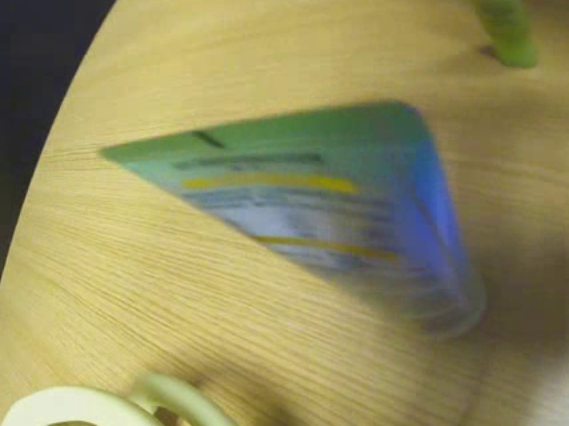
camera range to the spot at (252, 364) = 8.7 inches
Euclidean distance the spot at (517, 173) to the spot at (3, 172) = 21.4 inches
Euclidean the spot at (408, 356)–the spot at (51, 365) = 12.9 inches
